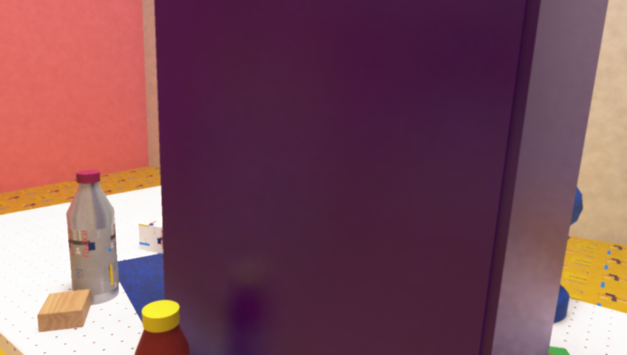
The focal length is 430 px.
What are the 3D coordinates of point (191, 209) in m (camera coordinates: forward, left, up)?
(0.408, 0.115, -0.030)

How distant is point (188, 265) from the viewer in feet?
1.394

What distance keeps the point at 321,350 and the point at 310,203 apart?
0.373 feet

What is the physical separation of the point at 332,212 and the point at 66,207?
991mm

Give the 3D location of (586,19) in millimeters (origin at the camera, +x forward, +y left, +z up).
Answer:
(312, -197, 114)

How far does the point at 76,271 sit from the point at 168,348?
32.6 cm

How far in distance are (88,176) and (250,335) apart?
1.189 ft

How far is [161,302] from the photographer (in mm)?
380

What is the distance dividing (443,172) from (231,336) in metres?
0.257

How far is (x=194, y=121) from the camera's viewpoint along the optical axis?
1.270 feet

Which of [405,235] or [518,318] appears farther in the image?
[518,318]

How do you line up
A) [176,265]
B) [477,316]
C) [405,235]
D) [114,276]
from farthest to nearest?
1. [114,276]
2. [176,265]
3. [405,235]
4. [477,316]

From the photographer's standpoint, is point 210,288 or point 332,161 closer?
point 332,161

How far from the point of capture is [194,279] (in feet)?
1.384

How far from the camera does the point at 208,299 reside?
16.18 inches

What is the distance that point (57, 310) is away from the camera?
1.807 ft

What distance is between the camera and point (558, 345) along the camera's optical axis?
56.7cm

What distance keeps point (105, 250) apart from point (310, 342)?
1.331 ft

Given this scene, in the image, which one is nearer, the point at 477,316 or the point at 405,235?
the point at 477,316

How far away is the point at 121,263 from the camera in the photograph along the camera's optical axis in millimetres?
759

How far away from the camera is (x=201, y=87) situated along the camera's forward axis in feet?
1.227

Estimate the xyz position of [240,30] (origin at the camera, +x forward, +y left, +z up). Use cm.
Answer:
(33.4, 5.6, 11.3)

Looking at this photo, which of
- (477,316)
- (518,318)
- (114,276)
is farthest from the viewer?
(114,276)
